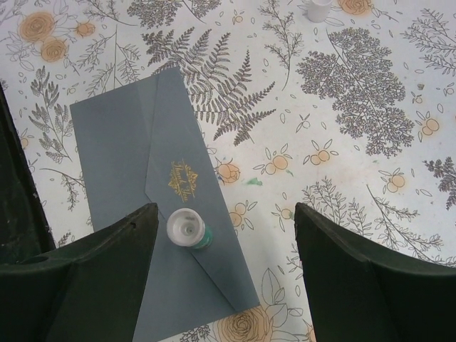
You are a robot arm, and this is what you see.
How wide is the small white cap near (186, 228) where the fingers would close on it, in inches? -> 0.8
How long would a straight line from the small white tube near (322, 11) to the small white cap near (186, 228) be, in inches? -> 9.5
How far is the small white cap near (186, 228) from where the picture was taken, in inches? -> 5.9
